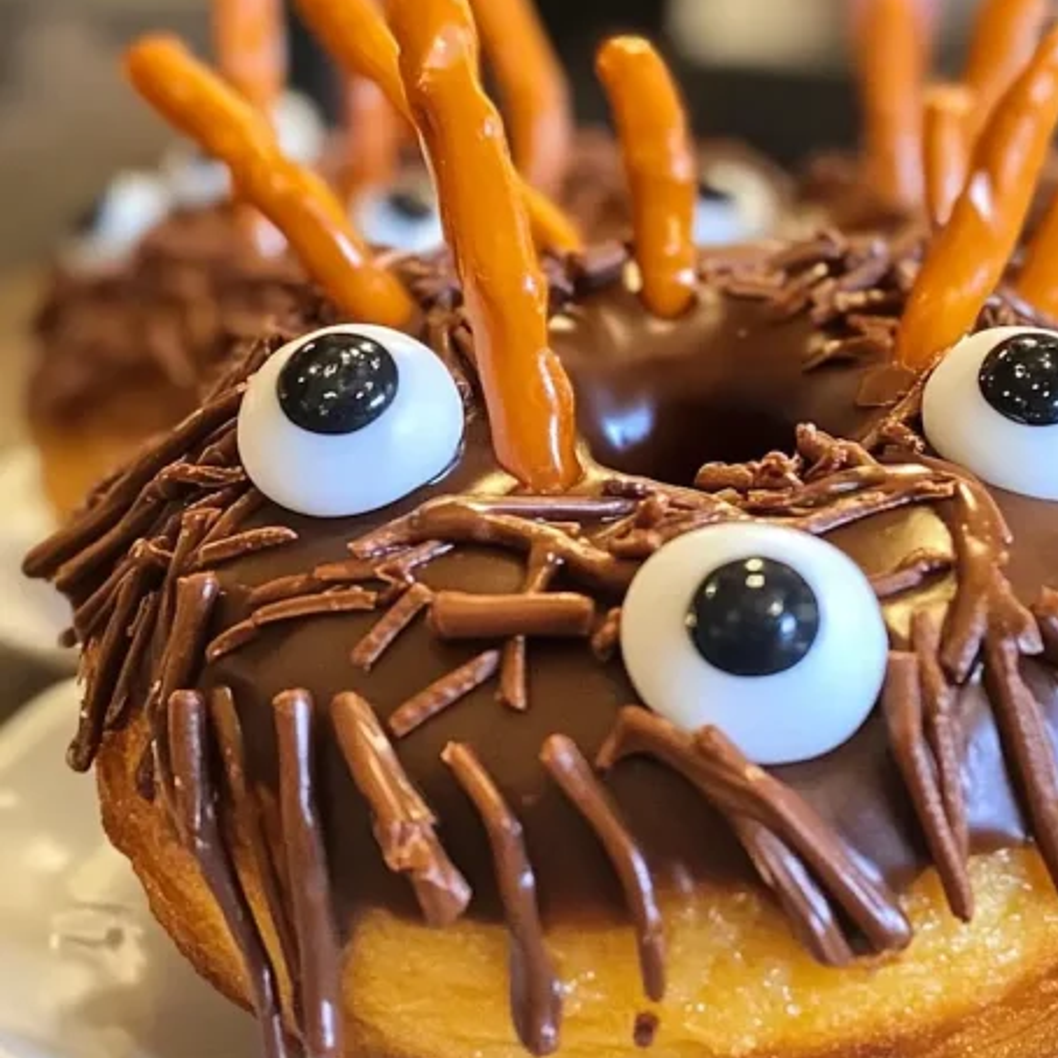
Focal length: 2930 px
(1) What's the minimum gripper opening that fits around the candy eyeball near column 756, row 639 in cm? Return JSON.
Solution: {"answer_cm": 1.7}
(2) From this vantage point, how far off is the chocolate shaving near column 234, row 905 in cm? Return JSON.
Solution: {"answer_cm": 19.2}
(3) What distance is the donut near column 688, row 658 from the camera at in cm? Return JSON.
Solution: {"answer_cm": 18.1}
